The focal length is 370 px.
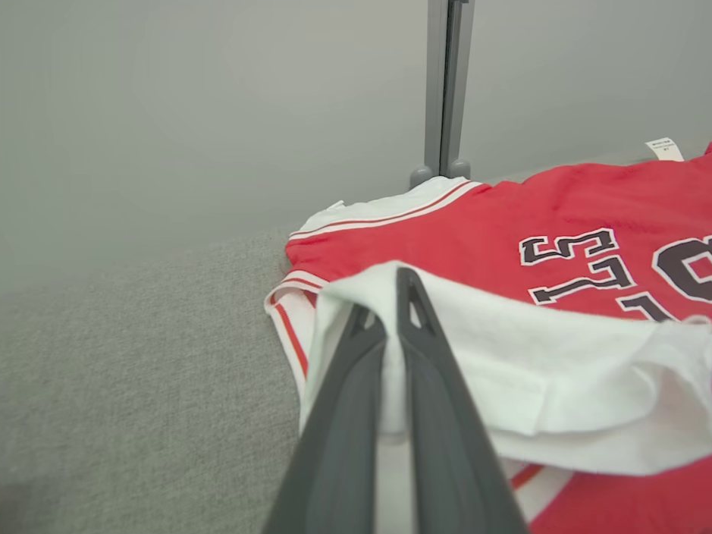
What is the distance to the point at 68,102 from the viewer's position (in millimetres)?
449

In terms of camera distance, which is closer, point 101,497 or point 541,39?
point 101,497

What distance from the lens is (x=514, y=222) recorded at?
0.826ft

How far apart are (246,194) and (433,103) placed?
0.305 m

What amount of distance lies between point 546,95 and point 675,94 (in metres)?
0.286

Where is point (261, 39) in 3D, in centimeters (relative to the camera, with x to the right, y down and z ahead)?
(-11.1, -26.9, 44.3)

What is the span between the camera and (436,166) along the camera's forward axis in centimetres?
59.2

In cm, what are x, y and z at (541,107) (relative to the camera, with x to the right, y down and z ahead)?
(30.7, -26.4, 57.1)

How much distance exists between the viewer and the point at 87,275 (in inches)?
11.53

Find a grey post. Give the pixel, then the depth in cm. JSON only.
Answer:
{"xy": [445, 85], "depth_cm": 53.5}

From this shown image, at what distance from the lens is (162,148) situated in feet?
1.646

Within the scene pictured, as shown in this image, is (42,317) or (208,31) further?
(208,31)

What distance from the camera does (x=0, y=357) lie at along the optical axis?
0.753 ft

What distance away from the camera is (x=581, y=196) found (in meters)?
0.263

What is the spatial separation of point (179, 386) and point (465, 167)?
1.781 feet

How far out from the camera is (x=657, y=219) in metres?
0.224

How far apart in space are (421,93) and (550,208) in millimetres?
337

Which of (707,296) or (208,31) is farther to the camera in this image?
(208,31)
